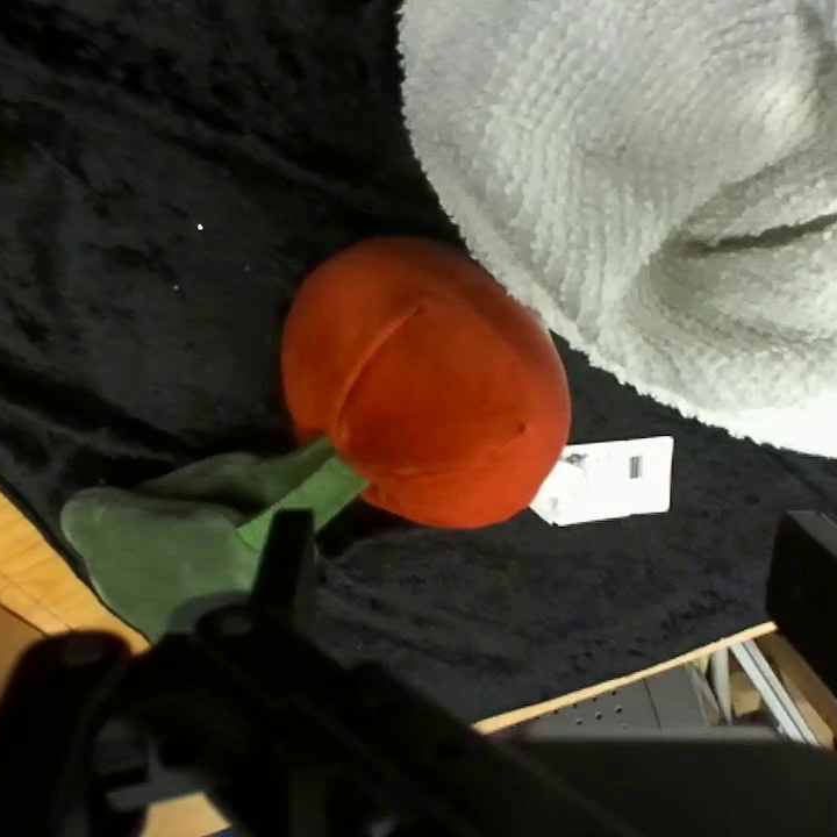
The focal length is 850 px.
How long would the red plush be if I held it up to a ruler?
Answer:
8.3 centimeters
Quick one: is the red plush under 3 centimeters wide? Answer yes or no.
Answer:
no
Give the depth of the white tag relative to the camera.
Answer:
29.9 centimeters
